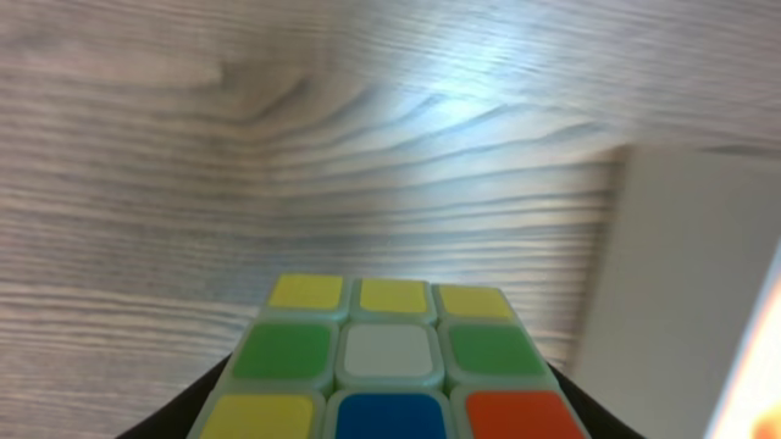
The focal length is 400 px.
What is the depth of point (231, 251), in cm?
20.3
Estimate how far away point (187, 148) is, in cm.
18.7
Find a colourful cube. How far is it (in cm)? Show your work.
Pixel: (388, 355)
Edge pixels: (337, 354), (441, 355)
Apparent span = √((441 - 337)² + (355 - 354)²) = 104 px
Physical span ≈ 1.8 cm
Depth = focal length · physical span / apparent span = 400 · 1.8 / 104 = 6.9 cm
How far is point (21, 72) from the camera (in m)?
0.174
